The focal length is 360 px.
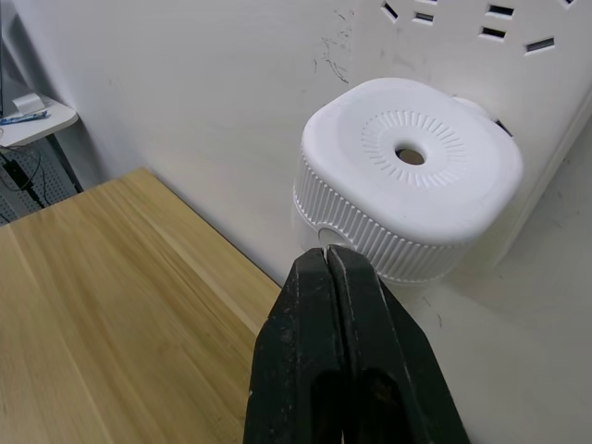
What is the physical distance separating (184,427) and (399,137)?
299mm

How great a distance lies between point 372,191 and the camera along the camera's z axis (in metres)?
0.090

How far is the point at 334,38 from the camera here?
0.177 m

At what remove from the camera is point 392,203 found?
89 mm

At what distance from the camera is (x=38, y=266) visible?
17.20 inches

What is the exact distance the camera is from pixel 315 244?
10.7cm

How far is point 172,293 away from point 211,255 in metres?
0.064

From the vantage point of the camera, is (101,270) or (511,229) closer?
(511,229)

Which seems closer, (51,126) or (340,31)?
(340,31)

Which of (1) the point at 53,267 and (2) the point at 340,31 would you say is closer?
(2) the point at 340,31

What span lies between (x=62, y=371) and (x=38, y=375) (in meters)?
0.021

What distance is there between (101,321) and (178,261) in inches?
4.06

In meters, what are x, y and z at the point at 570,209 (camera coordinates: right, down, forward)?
(0.098, -0.004, 0.128)

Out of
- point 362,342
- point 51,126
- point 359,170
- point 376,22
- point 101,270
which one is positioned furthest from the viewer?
point 51,126

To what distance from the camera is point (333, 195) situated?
9.3 centimetres

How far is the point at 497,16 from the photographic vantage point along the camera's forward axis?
107mm

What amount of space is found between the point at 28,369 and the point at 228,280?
204 millimetres

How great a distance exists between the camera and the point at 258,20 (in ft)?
0.719

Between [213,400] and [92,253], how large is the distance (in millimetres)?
255

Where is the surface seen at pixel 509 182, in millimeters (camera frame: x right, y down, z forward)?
(57, -10, 95)

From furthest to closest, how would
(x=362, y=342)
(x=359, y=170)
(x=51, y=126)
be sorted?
(x=51, y=126)
(x=359, y=170)
(x=362, y=342)

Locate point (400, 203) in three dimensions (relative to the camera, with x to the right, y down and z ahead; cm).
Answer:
(2.6, -0.4, 9.0)

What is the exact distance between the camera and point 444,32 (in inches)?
4.73
